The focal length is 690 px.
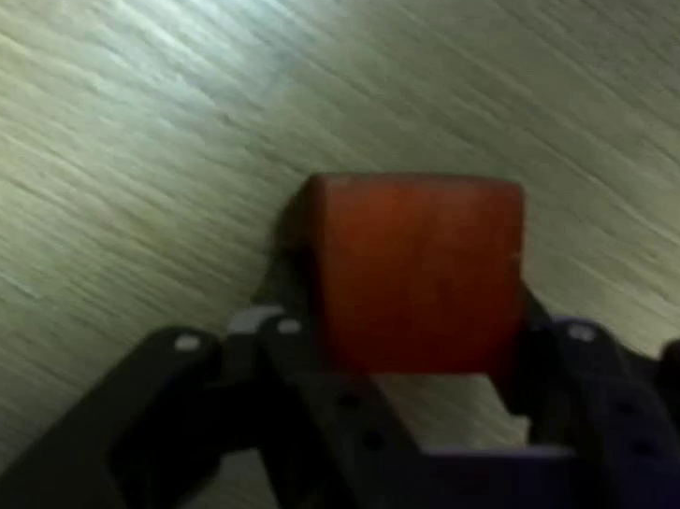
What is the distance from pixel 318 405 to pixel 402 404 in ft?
0.314

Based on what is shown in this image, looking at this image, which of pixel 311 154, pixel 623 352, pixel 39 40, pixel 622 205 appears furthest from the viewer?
pixel 622 205

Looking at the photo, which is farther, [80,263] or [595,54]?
[595,54]

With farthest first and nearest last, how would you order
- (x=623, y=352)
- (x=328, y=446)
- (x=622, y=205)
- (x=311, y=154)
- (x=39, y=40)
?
(x=622, y=205) > (x=311, y=154) > (x=39, y=40) > (x=623, y=352) > (x=328, y=446)

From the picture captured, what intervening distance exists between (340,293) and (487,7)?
93 mm

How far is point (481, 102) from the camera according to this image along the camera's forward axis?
18.5 cm

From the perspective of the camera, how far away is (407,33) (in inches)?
7.00

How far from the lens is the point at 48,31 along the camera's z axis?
15.4 cm

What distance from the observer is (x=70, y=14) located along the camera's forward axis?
6.08 inches

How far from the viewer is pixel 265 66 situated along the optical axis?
0.169 meters

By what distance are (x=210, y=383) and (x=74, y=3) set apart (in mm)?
99

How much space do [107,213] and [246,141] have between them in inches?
1.53

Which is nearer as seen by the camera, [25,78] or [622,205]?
[25,78]

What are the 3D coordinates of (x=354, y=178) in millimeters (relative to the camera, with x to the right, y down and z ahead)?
(3, -15, 141)

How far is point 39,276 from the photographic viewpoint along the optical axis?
0.522 feet

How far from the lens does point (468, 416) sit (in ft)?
0.639

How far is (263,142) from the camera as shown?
0.171m

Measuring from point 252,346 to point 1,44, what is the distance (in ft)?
0.309

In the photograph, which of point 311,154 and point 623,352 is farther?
point 311,154

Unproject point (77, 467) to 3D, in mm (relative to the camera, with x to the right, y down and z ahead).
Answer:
(-34, 28, 86)

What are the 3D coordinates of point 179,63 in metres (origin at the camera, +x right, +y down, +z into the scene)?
(-0.039, -0.047, 0.163)

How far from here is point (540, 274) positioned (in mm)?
195

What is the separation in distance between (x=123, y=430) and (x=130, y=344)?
77 millimetres
